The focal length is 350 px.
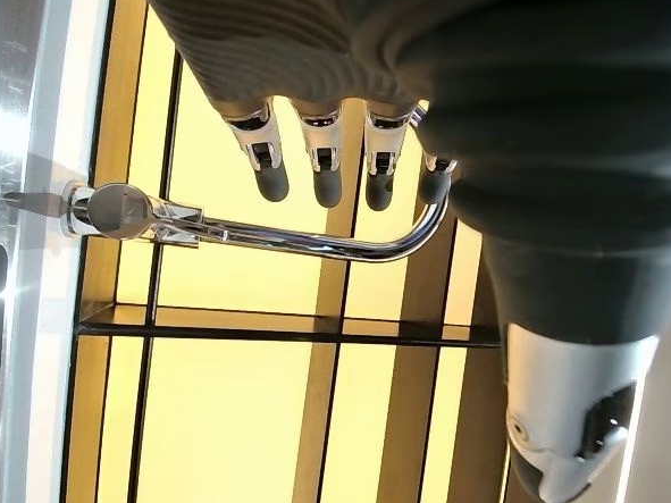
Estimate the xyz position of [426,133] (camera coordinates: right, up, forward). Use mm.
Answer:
(18, 23, 70)

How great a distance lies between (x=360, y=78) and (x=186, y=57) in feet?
0.132

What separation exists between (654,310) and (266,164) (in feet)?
0.492

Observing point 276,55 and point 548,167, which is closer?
point 548,167

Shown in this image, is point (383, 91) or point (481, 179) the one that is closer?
point (481, 179)

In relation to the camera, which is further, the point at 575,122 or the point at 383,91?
the point at 383,91

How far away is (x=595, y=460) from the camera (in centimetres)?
7.4

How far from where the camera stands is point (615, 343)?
63 mm

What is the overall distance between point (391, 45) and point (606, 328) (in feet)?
0.207

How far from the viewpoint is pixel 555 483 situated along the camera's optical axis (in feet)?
0.261

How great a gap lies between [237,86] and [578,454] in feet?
0.390

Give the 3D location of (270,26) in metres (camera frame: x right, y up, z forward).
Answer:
(-0.012, 0.044, 0.074)

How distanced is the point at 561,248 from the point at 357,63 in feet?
0.183

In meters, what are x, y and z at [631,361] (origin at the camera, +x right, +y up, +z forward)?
(0.056, -0.021, 0.064)

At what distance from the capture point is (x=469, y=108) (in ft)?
0.196

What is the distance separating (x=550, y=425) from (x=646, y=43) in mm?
72

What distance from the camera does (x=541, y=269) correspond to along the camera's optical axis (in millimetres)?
64

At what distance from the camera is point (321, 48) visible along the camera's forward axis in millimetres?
77

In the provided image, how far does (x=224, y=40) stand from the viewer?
0.259 ft

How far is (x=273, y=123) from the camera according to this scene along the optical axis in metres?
0.142

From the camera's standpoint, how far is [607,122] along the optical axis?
50 millimetres
